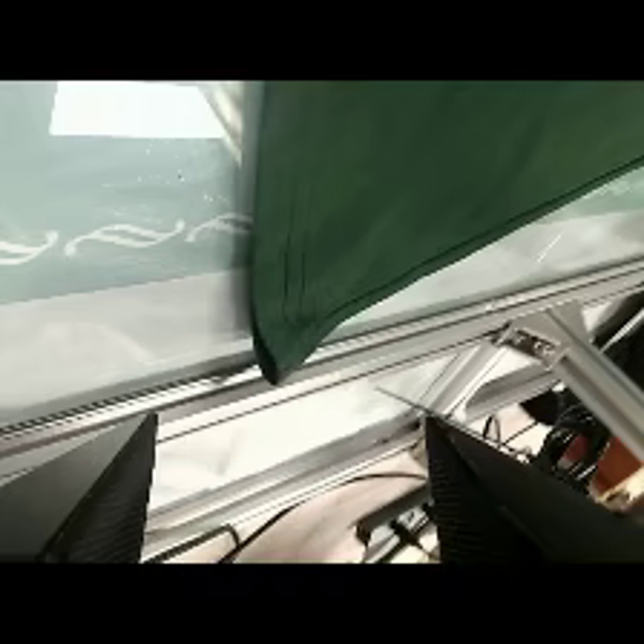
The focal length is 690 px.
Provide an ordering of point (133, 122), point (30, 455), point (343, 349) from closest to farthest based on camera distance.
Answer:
point (133, 122) → point (30, 455) → point (343, 349)

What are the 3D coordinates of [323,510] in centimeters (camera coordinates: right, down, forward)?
(1.8, 13.6, 53.0)

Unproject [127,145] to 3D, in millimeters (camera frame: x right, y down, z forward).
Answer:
(-40, -43, 159)

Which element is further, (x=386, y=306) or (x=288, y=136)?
(x=386, y=306)

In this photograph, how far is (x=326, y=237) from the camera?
0.777 feet

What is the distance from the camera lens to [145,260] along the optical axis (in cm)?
19.4

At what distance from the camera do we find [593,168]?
0.322 m

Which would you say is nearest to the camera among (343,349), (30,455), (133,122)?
(133,122)

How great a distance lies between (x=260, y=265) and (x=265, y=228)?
0.017m

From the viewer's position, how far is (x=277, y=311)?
0.839 ft

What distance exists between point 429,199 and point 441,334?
0.425 ft

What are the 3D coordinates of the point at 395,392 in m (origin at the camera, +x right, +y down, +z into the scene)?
(0.057, 0.035, 0.413)

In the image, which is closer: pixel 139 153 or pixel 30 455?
pixel 139 153

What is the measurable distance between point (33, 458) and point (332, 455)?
23.6 cm

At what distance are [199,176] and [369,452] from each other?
0.333 metres

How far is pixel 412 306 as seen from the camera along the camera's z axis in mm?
324

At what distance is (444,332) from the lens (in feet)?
1.222

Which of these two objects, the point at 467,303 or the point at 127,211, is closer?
the point at 127,211

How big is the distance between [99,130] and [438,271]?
193mm

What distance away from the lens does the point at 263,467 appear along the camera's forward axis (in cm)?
38.5

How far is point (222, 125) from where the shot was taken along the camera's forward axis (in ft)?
0.558

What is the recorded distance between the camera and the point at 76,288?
18.6 centimetres

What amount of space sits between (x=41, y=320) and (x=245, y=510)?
254 millimetres
